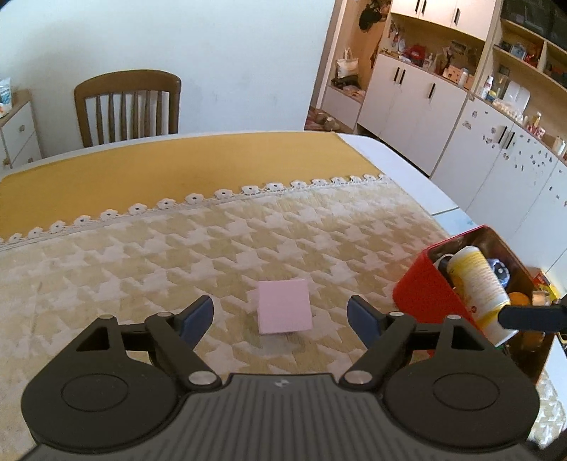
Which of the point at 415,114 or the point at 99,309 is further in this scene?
the point at 415,114

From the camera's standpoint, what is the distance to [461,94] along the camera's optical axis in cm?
140.5

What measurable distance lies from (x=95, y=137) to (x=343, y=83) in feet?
8.609

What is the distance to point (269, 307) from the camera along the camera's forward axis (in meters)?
0.199

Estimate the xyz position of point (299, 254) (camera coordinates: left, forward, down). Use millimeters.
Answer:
(-19, 270, 18)

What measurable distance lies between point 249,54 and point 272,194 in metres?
0.915

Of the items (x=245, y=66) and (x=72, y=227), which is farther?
(x=245, y=66)

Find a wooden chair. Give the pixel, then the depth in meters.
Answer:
[129,81], 0.700 meters

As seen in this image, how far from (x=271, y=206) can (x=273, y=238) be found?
5.2 centimetres

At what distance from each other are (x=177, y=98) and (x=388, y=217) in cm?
77.3

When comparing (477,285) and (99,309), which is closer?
(99,309)

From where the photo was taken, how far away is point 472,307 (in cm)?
20.0

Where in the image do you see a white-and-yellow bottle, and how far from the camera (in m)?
(477, 280), 0.202 m

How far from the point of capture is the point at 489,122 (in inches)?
50.26

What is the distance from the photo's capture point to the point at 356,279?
0.850 feet

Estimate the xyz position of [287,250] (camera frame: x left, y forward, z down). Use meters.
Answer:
(-0.007, 0.270, 0.014)

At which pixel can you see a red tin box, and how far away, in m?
(429, 290), 0.205 m

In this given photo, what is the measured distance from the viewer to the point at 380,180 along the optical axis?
1.374 feet

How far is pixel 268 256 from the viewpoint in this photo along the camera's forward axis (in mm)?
260

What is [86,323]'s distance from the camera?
0.167 m

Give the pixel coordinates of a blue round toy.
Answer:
(498,271)
